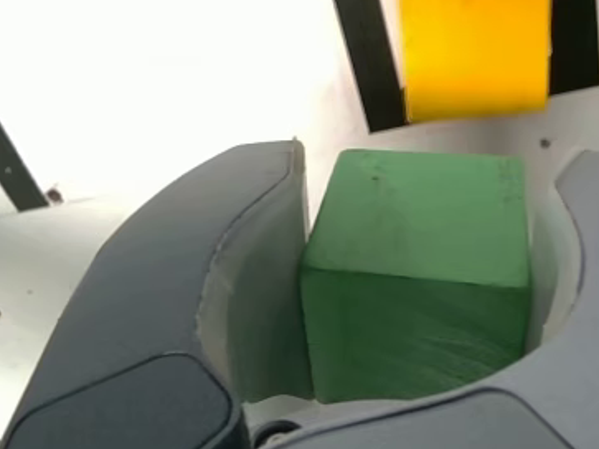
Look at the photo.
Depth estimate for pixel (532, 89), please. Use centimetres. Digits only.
18.0
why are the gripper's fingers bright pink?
they aren't pink, the fingers are grey.
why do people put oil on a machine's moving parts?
oil cuts down friction, so the parts move smoothly and wear out more slowly.
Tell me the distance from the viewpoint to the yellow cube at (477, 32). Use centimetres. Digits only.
17.3
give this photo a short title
gripper around a green block
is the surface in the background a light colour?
yes, it's a whitish surface.
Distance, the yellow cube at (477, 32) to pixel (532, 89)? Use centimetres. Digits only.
2.3
